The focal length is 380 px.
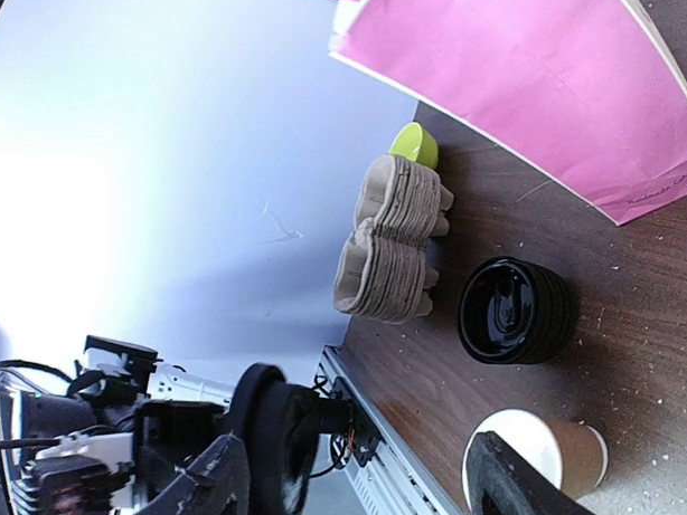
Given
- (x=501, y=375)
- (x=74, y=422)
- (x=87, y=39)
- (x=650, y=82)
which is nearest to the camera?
(x=650, y=82)

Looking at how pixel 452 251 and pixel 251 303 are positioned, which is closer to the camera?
pixel 452 251

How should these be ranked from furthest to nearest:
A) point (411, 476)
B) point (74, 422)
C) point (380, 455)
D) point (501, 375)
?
point (380, 455), point (411, 476), point (501, 375), point (74, 422)

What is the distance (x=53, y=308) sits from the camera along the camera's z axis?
0.606 metres

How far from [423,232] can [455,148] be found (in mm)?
162

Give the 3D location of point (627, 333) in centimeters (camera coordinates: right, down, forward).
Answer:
(22.1, 6.0, 23.6)

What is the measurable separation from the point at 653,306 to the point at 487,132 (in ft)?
0.622

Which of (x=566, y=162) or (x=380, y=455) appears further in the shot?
(x=380, y=455)

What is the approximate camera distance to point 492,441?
83 millimetres

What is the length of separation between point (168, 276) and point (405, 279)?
471 millimetres

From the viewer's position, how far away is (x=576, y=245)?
0.305 meters

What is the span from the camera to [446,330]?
0.455 meters

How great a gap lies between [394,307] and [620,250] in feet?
0.874

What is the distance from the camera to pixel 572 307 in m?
0.288

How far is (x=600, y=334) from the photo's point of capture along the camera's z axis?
0.849ft

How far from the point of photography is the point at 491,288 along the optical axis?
316mm

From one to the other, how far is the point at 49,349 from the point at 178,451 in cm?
67.2

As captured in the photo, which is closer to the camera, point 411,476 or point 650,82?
point 650,82

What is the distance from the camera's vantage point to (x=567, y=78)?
150 millimetres

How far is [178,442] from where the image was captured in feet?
0.668

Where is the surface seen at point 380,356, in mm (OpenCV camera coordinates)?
(59, 157, 583)

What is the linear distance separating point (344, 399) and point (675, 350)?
21.26 inches

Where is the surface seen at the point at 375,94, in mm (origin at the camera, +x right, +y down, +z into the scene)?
(65, -339, 737)
